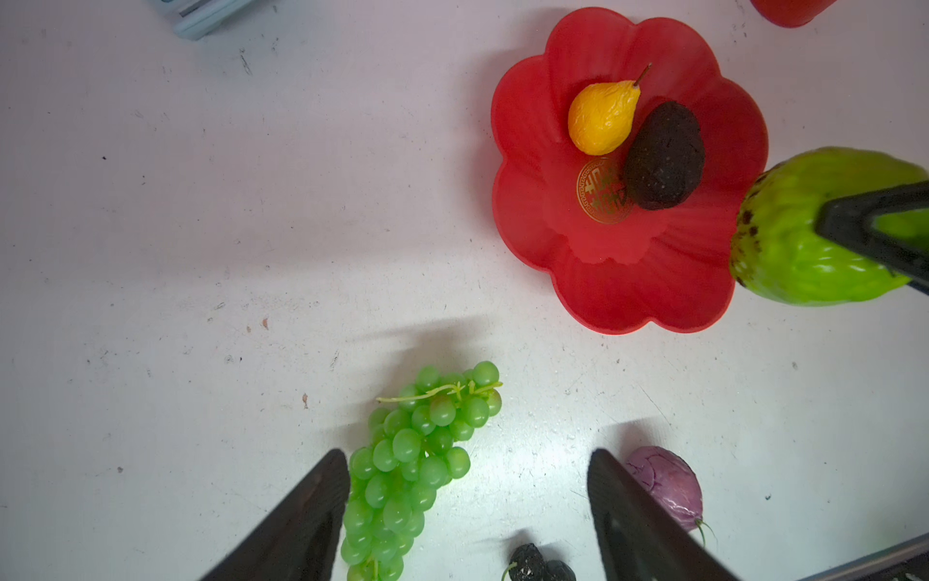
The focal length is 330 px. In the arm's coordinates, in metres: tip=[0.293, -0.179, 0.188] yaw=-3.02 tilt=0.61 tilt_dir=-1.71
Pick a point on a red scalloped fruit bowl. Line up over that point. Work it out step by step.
Red scalloped fruit bowl: pixel (636, 265)
Where the gripper would land: (431, 394)
Error right in the image ≈ 0.195 m
Error up in the image ≈ 0.092 m
Image right, in the arm's axes = (cos(yaw), sin(yaw)) = (cos(-3.02), sin(-3.02)) = (-0.993, -0.121)
Image up, in the arm's axes = (-sin(yaw), cos(yaw)) = (0.121, -0.993)
Move = error right × image right + error up × image up = 0.195 × (-0.993, -0.121) + 0.092 × (0.121, -0.993) = (-0.183, -0.115) m
Target = tip + move = (0.293, -0.179) + (-0.183, -0.115) = (0.110, -0.294) m
Distance to move = √((-0.183)² + (-0.115)²) = 0.216 m
Already lined up (within 0.02 m)? 0.216 ≥ 0.02, so no
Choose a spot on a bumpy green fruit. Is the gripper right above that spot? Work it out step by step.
Bumpy green fruit: pixel (788, 265)
Where the gripper would land: (431, 394)
Error right in the image ≈ 0.172 m
Error up in the image ≈ 0.067 m
Image right, in the arm's axes = (cos(yaw), sin(yaw)) = (cos(-3.02), sin(-3.02)) = (-0.993, -0.121)
Image up, in the arm's axes = (-sin(yaw), cos(yaw)) = (0.121, -0.993)
Move = error right × image right + error up × image up = 0.172 × (-0.993, -0.121) + 0.067 × (0.121, -0.993) = (-0.163, -0.087) m
Target = tip + move = (0.293, -0.179) + (-0.163, -0.087) = (0.130, -0.266) m
Distance to move = √((-0.163)² + (-0.087)²) = 0.185 m
Lined up (within 0.02 m)? 0.185 ≥ 0.02, so no
